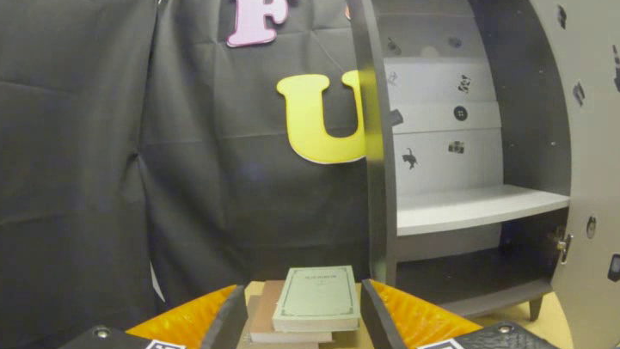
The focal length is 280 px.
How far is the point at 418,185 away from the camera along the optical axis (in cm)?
68.6

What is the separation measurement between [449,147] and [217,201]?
766mm

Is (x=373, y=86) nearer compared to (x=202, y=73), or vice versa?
(x=373, y=86)

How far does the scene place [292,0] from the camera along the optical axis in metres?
0.917

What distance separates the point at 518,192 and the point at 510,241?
198 mm

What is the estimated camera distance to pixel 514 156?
589 mm

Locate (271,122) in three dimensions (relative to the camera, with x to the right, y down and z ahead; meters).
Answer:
(-0.129, -0.195, 0.890)

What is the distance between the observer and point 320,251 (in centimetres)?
87.8

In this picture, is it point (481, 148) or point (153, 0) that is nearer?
point (481, 148)

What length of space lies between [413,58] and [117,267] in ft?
3.970

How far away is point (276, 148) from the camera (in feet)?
2.909

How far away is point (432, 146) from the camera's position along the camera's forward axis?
675 millimetres

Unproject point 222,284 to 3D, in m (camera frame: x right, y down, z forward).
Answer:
(-0.331, 0.492, 0.947)

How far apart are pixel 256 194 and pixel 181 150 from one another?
33.1cm

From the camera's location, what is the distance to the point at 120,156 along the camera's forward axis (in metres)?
0.815

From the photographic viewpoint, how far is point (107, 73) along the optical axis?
735 mm

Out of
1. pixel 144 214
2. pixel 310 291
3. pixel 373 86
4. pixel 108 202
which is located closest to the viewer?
pixel 373 86

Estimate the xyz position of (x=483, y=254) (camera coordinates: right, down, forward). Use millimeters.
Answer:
(481, 262, 627)

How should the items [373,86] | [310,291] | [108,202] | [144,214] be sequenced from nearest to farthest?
[373,86] < [310,291] < [108,202] < [144,214]

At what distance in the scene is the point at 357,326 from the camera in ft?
1.635

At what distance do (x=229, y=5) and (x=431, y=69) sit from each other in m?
0.879

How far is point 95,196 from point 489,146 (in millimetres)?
1213

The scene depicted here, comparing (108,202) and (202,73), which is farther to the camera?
(202,73)
